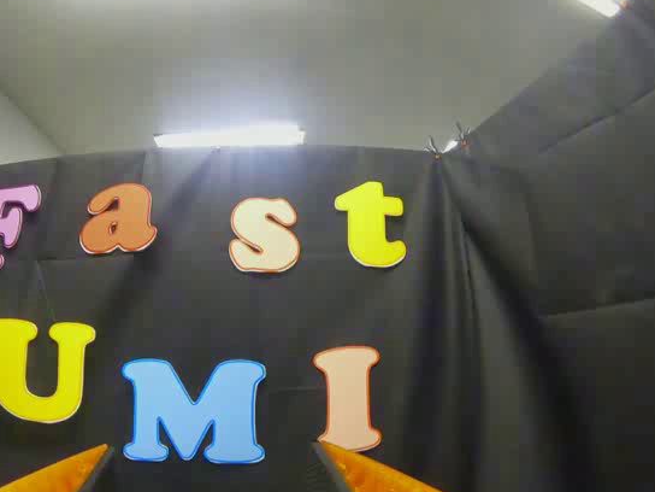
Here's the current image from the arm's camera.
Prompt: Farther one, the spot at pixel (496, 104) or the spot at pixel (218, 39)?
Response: The spot at pixel (496, 104)

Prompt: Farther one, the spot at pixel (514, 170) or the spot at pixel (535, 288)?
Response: The spot at pixel (514, 170)

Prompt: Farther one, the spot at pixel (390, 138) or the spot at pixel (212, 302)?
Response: The spot at pixel (390, 138)

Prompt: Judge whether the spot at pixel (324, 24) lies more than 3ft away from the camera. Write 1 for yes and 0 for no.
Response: 1

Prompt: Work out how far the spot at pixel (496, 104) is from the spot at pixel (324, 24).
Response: 4.8ft

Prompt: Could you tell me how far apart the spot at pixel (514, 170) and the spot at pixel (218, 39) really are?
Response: 6.3ft

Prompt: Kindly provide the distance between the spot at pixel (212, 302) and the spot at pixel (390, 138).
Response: 8.4ft

